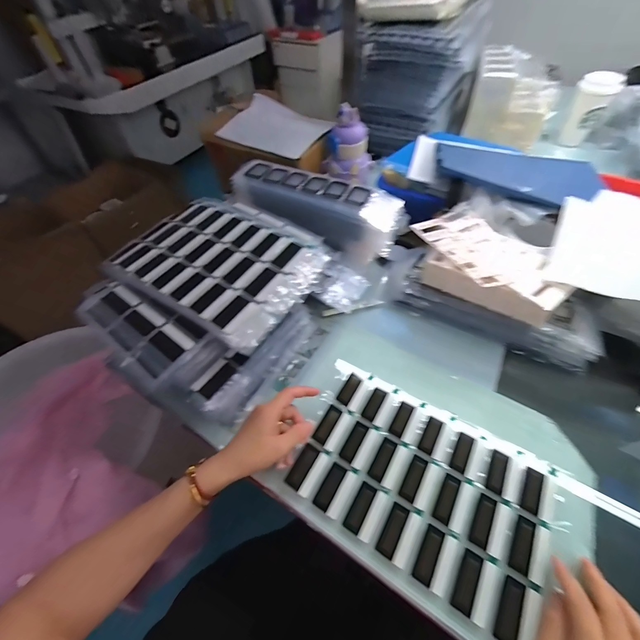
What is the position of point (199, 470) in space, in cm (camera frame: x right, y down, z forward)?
(-13.5, 16.9, 34.0)

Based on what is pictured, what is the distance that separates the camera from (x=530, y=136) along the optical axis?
0.782 m

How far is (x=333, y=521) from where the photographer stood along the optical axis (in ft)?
1.141

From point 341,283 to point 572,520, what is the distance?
0.415 meters

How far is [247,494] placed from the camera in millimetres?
685

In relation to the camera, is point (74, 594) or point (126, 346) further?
point (126, 346)

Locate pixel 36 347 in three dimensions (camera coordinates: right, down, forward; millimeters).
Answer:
(-700, 69, 748)

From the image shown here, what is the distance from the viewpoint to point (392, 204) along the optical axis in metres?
0.521

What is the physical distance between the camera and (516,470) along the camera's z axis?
0.370 meters

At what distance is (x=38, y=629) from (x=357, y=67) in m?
1.066

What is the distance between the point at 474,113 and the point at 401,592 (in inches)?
40.13

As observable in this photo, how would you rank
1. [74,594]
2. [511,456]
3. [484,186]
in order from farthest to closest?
1. [484,186]
2. [511,456]
3. [74,594]

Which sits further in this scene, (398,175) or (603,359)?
(603,359)

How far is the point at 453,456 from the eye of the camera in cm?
38.3

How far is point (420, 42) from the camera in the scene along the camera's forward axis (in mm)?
707

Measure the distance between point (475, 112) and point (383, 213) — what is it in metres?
0.551

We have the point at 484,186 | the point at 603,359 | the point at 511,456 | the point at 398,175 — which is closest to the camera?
the point at 511,456

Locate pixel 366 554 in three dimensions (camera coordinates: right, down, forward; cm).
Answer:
(5.1, 25.7, 33.2)

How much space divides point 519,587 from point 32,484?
69.2 cm

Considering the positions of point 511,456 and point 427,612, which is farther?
point 511,456

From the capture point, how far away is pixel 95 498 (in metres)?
0.538

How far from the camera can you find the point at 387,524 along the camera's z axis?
13.51 inches

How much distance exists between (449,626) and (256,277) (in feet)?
1.456
